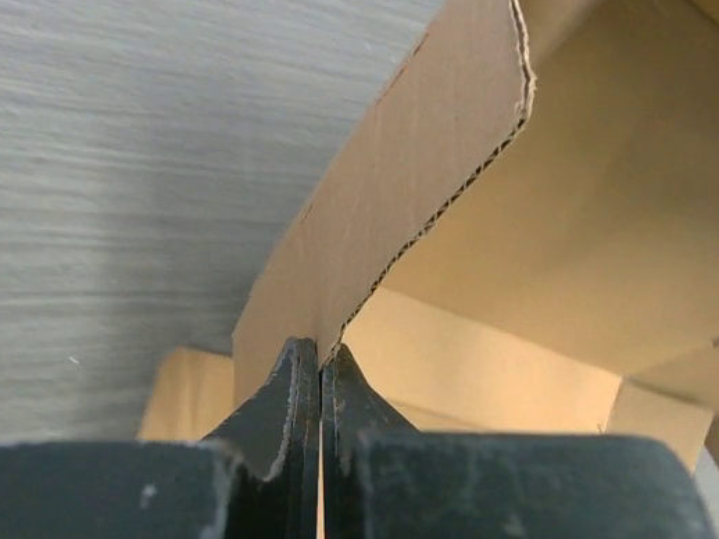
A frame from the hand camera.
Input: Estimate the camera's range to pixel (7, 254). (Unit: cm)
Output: From the lens, pixel (7, 254) is about 22.3 centimeters away.
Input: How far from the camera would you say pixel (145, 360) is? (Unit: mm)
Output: Pixel (145, 360) lies at roughly 243 millimeters from the camera.
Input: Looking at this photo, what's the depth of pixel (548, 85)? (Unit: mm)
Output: Looking through the camera, pixel (548, 85) is about 203 millimeters away.
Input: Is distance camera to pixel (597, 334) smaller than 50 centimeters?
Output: yes
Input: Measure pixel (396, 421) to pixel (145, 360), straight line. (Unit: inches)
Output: The distance from pixel (396, 421) to pixel (145, 360) is 7.3 inches.
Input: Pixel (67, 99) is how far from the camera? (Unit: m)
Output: From where the picture was taken, pixel (67, 99) is about 0.253 meters away.
